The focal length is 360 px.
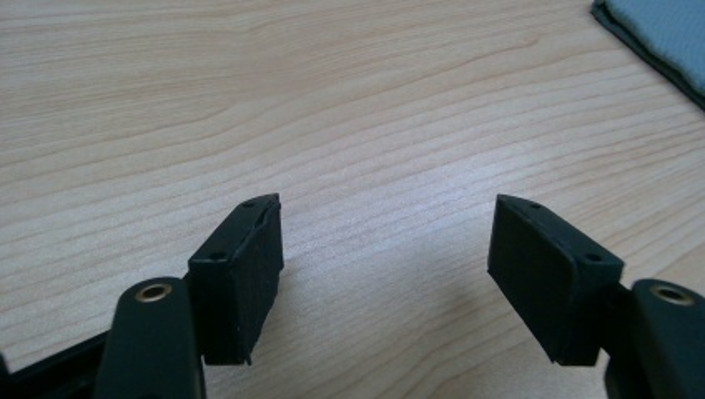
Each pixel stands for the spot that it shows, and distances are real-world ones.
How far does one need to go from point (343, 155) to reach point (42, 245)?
0.100 meters

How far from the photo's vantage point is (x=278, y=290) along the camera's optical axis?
0.108 metres

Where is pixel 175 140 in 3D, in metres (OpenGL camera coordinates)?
(-0.067, 0.022, -0.135)

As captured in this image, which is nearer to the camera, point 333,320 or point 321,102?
point 333,320

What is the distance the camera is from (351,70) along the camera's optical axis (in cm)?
16.3

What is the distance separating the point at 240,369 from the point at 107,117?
109mm

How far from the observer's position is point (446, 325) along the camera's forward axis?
10.6cm

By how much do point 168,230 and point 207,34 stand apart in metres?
0.104

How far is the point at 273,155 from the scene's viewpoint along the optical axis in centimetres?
13.4

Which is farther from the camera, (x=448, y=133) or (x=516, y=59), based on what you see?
(x=516, y=59)

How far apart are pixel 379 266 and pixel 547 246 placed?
5.3 centimetres

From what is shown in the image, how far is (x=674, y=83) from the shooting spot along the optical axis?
0.174m

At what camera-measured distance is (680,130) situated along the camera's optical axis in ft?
0.516

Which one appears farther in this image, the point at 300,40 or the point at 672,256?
the point at 300,40

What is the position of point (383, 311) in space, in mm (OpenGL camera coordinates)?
(9, -33, -107)

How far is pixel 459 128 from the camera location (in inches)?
5.84

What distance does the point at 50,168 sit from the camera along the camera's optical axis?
0.124m

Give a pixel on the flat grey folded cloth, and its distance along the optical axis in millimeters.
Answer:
(665, 39), 185 millimeters
